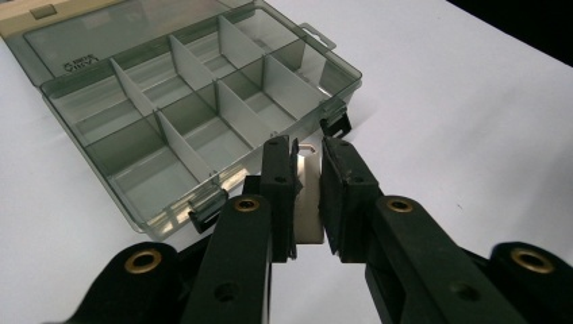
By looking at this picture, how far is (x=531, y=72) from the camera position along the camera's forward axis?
0.342 metres

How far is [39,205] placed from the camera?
19.1cm

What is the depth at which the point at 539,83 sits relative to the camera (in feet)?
1.089

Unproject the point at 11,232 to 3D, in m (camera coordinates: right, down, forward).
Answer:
(-0.170, 0.044, 0.180)

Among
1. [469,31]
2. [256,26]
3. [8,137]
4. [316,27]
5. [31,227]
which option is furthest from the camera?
[469,31]

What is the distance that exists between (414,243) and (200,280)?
0.143 feet

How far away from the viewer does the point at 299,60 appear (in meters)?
0.271

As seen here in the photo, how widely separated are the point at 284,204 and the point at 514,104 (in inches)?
13.27

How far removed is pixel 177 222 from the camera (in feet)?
0.588

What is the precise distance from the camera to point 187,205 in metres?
0.170

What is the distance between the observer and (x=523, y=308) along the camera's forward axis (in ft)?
0.180

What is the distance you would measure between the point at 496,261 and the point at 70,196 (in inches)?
9.21

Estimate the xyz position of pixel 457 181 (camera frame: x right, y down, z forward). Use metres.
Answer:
(0.143, 0.016, 0.244)

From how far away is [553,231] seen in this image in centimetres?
23.0

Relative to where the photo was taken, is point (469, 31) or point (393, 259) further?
point (469, 31)

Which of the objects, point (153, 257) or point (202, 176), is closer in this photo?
point (153, 257)

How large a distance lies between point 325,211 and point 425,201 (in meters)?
0.166
